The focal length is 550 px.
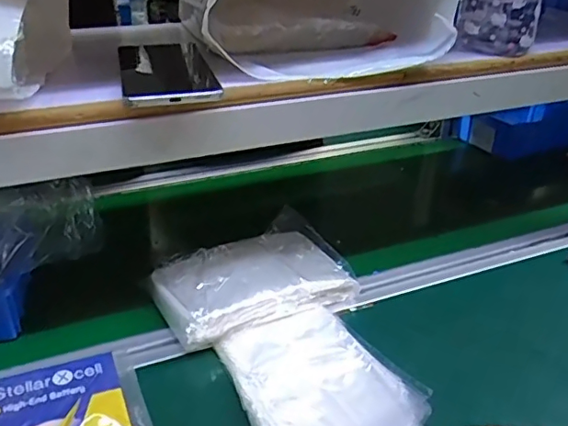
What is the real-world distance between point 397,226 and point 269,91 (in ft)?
1.591

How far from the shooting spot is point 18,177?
1.332 feet

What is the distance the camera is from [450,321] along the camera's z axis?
21.44 inches

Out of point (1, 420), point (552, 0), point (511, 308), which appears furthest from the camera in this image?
point (552, 0)

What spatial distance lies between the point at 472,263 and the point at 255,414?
346mm

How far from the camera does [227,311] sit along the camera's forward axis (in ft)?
1.640

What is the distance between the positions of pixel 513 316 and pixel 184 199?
42.7cm

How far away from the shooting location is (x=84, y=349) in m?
0.514

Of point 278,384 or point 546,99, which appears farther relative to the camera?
point 546,99

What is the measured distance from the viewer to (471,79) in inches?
21.12

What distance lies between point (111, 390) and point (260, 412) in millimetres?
135

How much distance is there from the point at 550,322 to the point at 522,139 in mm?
432

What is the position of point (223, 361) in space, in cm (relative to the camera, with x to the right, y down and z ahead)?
(-5.4, 13.3, 48.9)

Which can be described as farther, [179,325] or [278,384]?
[179,325]

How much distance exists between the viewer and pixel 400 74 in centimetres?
50.0

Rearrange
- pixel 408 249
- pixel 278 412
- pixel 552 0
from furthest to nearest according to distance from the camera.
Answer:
pixel 552 0
pixel 408 249
pixel 278 412

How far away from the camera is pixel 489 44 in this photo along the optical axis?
1.808ft

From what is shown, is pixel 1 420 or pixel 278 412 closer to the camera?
pixel 1 420

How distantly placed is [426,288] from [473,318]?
0.067 metres

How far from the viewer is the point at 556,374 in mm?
483

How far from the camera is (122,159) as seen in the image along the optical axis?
0.436 m

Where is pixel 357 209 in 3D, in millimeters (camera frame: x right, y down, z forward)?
(113, -5, 840)

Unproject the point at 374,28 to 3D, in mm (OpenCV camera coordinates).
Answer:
(93, -189, 563)
